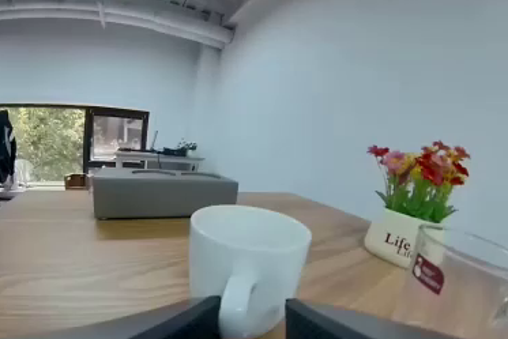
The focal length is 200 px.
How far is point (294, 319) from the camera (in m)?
0.094
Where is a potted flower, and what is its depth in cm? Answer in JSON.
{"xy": [420, 180], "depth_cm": 24.3}
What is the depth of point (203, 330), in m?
0.086
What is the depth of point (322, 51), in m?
1.169
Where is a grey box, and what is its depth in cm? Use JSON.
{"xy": [127, 192], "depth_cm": 28.5}
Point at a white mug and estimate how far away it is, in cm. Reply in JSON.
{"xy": [248, 253], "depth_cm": 10.1}
